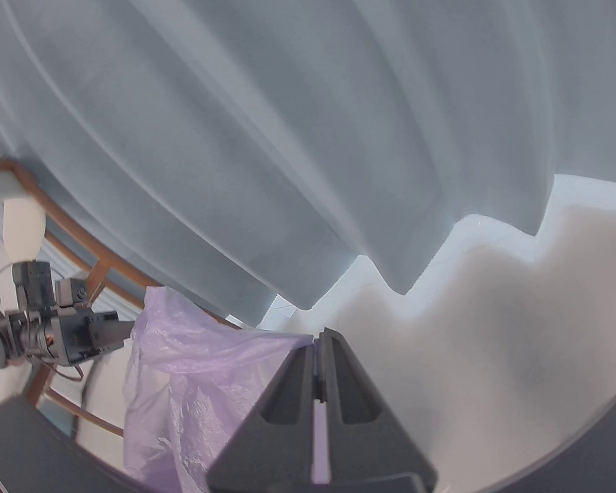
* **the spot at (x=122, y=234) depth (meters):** 0.35
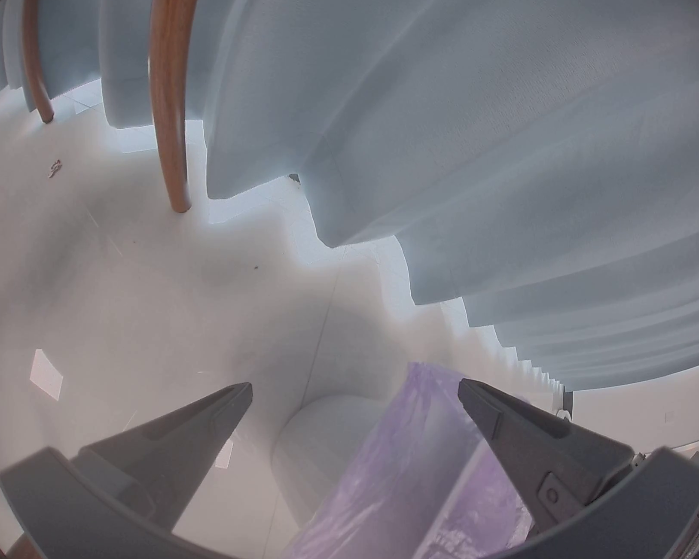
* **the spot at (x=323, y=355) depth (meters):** 0.31
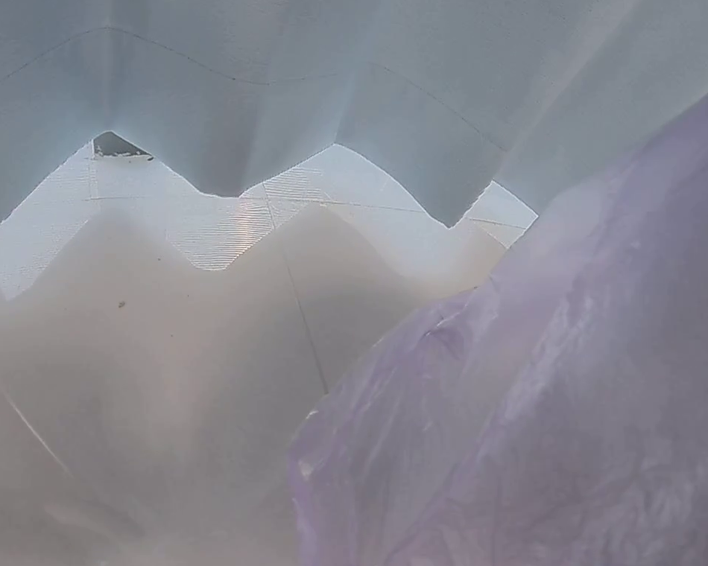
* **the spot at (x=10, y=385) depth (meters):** 0.17
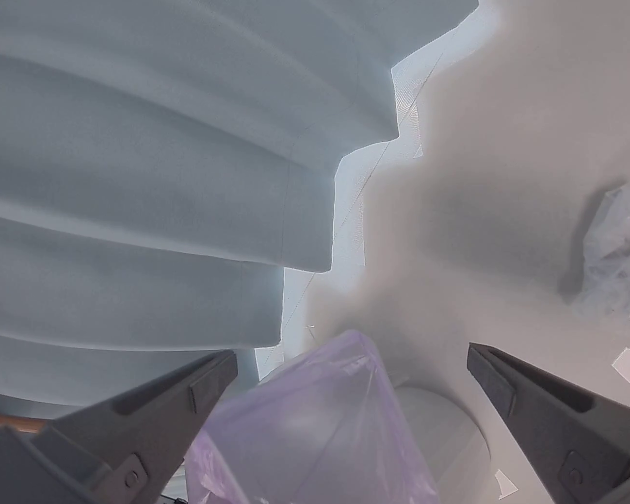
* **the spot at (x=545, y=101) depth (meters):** 0.17
